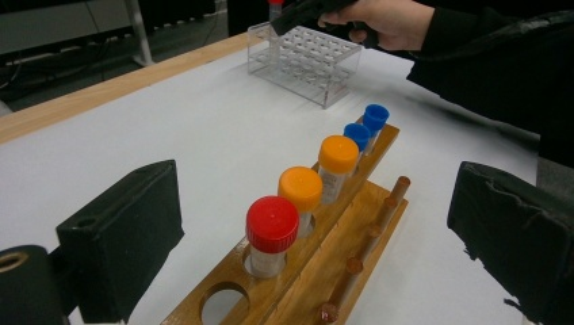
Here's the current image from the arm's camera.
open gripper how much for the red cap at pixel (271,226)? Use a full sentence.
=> To fit around the red cap at pixel (271,226), the fingers should spread 1.9cm.
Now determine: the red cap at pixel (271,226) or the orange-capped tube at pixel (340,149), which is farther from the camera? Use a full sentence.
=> Seen from the camera, of the red cap at pixel (271,226) and the orange-capped tube at pixel (340,149) the further one is the orange-capped tube.
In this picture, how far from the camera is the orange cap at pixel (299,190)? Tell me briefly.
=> The orange cap at pixel (299,190) sits 13.6cm from the camera.
